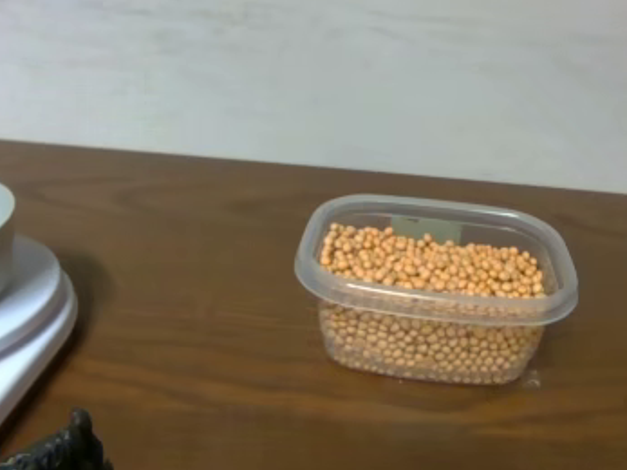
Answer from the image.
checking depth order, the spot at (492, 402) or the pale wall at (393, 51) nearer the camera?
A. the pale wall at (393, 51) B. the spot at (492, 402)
B
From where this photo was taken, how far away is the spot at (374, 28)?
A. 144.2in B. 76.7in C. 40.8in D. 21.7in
D
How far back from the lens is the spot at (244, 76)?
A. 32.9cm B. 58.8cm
B
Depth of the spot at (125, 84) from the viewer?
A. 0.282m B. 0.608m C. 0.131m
B
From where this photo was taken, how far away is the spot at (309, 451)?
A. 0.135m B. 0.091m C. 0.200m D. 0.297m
D
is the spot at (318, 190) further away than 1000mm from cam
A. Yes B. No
B
